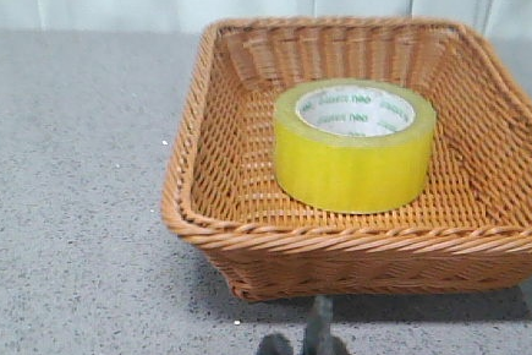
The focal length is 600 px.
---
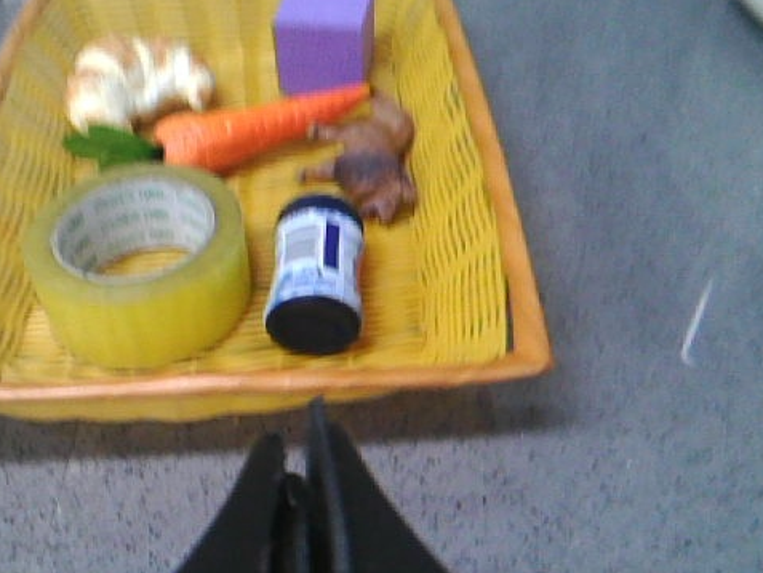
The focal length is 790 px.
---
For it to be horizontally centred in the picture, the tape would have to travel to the right.
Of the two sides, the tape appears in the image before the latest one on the right.
